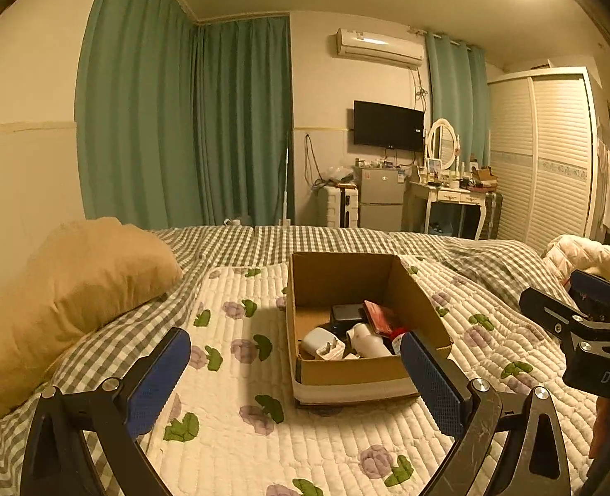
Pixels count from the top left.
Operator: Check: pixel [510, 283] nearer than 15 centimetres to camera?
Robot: no
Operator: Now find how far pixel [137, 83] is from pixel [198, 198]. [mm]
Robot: 1389
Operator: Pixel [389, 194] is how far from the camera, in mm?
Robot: 2086
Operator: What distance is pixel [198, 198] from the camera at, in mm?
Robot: 2316
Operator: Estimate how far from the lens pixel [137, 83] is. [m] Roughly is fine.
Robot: 1.02
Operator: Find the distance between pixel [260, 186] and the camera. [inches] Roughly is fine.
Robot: 94
